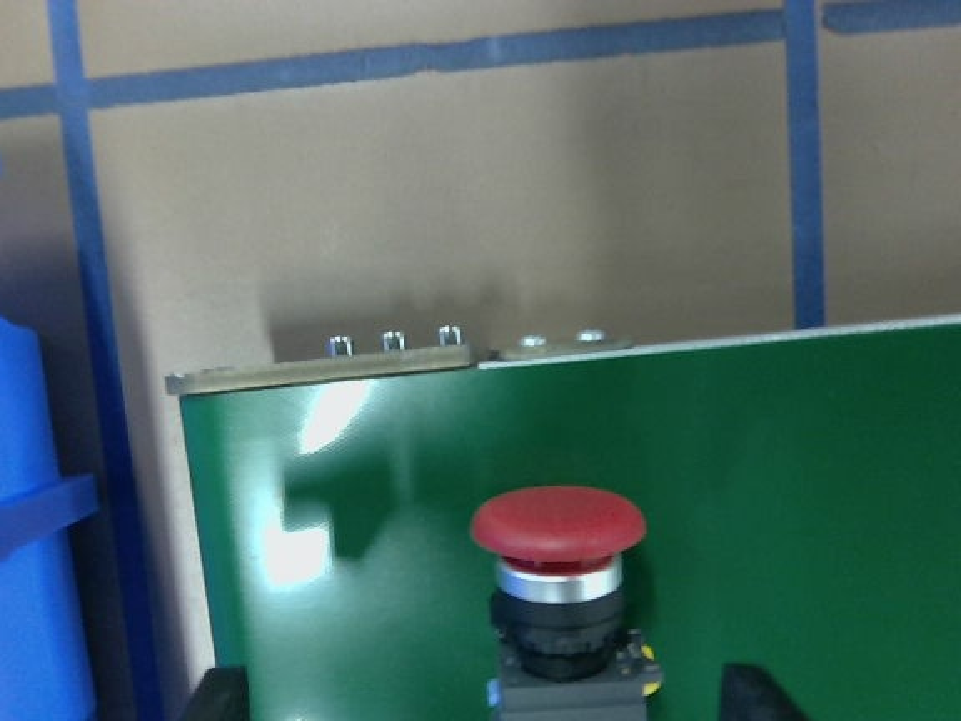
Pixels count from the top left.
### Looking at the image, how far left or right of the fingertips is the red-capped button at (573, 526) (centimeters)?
Should be 2.2 centimeters to the right.

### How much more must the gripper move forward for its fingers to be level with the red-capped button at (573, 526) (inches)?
1.3 inches in the pointing direction.

